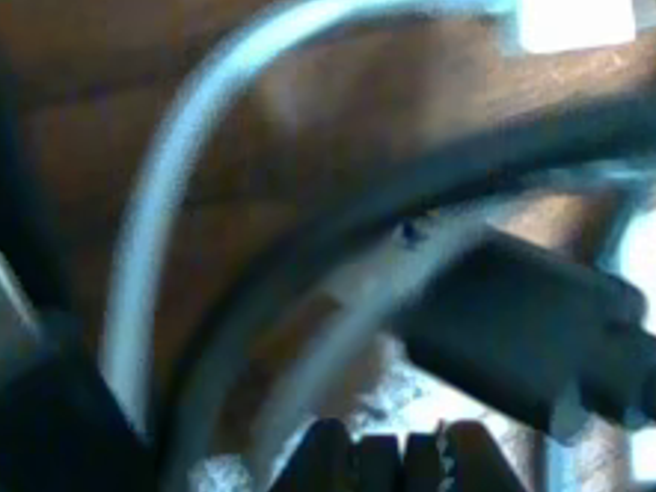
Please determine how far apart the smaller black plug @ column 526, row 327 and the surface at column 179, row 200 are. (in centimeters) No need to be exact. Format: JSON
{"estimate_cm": 4}

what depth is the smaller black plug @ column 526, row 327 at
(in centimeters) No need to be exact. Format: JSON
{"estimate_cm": 10}

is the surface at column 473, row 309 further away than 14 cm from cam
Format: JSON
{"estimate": false}

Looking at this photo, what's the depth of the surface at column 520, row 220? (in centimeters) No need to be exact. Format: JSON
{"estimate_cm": 11}

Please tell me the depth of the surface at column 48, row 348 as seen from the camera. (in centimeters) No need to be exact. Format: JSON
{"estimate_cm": 9}

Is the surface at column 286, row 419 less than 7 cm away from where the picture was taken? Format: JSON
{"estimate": false}

